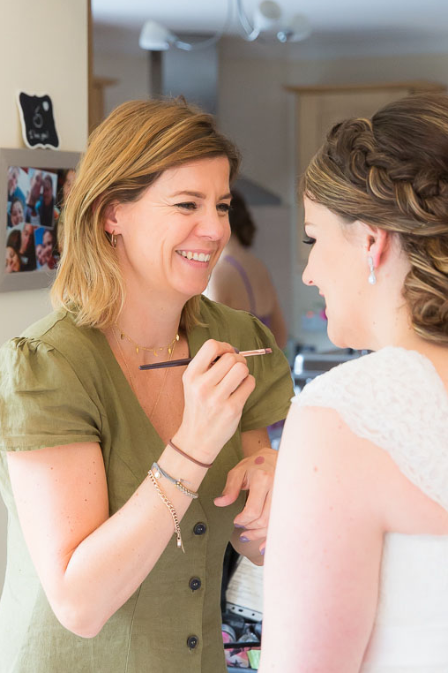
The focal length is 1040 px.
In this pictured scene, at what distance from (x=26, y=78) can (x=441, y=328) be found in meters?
1.34

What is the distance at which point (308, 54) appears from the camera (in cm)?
707

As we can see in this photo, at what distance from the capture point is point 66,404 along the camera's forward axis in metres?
1.31

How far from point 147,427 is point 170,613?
25 centimetres

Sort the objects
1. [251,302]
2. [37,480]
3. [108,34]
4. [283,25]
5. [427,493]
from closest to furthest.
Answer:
[427,493] < [37,480] < [251,302] < [283,25] < [108,34]

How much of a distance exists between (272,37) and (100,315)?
559 cm

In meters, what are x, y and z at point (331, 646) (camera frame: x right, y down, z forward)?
(0.10, 0.30, 1.00)

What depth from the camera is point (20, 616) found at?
1.42 m

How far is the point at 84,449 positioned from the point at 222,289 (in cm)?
284

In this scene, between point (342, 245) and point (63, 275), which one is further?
point (63, 275)

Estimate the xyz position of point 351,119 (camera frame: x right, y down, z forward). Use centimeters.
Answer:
(14, -24, 116)

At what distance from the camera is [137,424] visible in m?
1.42

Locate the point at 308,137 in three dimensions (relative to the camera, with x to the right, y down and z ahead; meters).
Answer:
(0.56, -1.31, 6.88)

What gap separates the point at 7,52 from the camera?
2059 millimetres

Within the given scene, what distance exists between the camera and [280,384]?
63.6 inches

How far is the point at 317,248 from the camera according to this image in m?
1.17

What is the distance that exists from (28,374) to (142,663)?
1.36 ft

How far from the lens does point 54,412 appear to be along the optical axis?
130cm

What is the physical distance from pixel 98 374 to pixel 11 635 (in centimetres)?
38

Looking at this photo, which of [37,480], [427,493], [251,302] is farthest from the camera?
[251,302]

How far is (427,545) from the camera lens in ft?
3.26

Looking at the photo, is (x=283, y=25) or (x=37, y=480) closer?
(x=37, y=480)

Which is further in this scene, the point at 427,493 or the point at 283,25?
the point at 283,25
